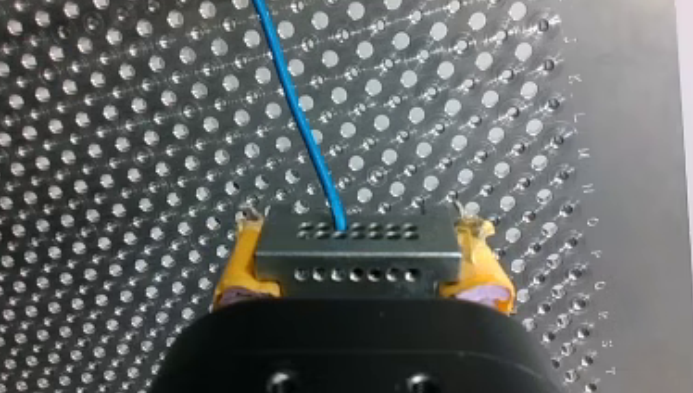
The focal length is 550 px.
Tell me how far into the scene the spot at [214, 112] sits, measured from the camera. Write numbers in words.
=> Three hundred thirty millimetres.
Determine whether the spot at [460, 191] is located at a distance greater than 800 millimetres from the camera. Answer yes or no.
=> No.
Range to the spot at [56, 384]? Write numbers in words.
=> Four hundred twenty-seven millimetres.
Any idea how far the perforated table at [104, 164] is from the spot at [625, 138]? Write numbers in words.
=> Three hundred seven millimetres.
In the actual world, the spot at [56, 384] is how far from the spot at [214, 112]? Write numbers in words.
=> Two hundred fifty-nine millimetres.
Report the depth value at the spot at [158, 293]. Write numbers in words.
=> Three hundred eighty-two millimetres.
